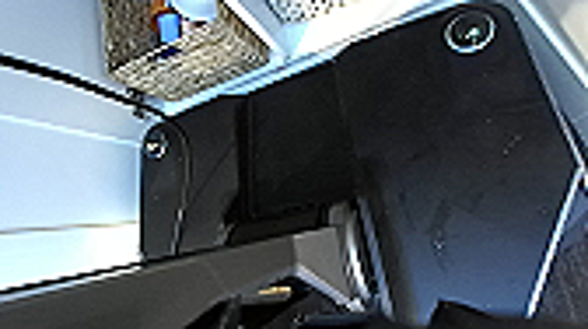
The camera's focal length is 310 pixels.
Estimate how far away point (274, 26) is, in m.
0.66
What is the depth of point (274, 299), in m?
0.27
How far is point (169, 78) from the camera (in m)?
0.71
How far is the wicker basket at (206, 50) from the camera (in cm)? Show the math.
Actual size ≈ 37.0 cm
Opposite edges: (106, 50), (267, 50)
Apparent size = 267 − 106 = 161 px
Distance = focal length × actual size ÷ apparent size = 310 × 37.0 ÷ 161 = 71.2 cm
